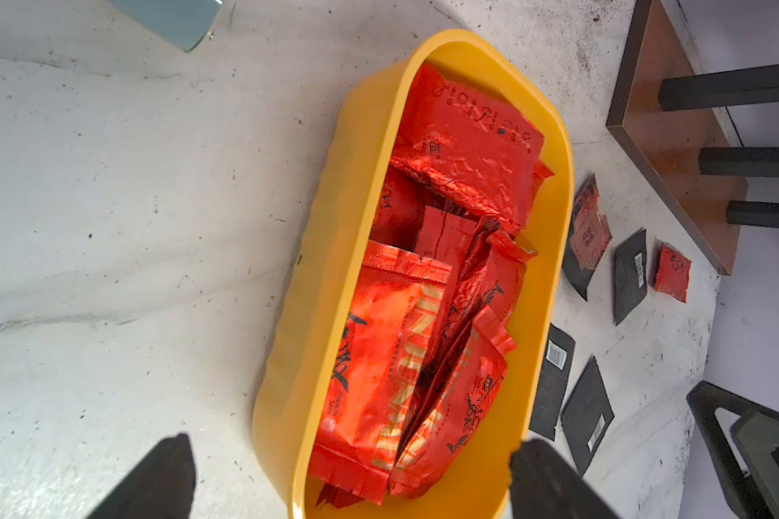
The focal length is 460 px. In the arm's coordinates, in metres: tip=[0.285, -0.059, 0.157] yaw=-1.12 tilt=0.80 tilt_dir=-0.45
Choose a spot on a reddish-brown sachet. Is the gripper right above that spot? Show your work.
Reddish-brown sachet: at (403, 280)
Going straight down, the gripper lands at: (160, 323)
Gap right in the image ≈ 0.089 m
Gap up in the image ≈ 0.017 m
Image right, in the arm's axes = (cos(yaw), sin(yaw)) = (cos(-1.12), sin(-1.12)) = (0.436, -0.900)
Image up, in the arm's axes = (-sin(yaw), cos(yaw)) = (0.900, 0.436)
Move = gap right × image right + gap up × image up = 0.089 × (0.436, -0.900) + 0.017 × (0.900, 0.436) = (0.054, -0.073) m
Goal = tip + move = (0.285, -0.059) + (0.054, -0.073) = (0.339, -0.132) m
Length of the move = √(0.054² + (-0.073)²) = 0.091 m
Lined up (within 0.02 m)? 0.091 ≥ 0.02, so no
